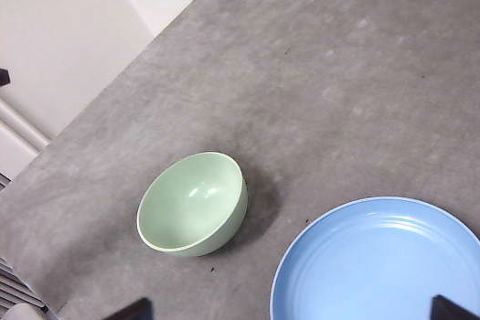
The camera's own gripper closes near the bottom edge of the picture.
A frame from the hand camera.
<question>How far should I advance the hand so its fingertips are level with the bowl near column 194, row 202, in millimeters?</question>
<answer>406 mm</answer>
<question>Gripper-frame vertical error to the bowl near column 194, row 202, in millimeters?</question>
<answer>114 mm down</answer>
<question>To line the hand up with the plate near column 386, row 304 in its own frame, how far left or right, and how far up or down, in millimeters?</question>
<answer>87 mm to the right, then 145 mm down</answer>
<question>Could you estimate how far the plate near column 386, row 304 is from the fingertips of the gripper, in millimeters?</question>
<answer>276 mm</answer>
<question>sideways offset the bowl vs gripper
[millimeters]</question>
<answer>128 mm to the left</answer>
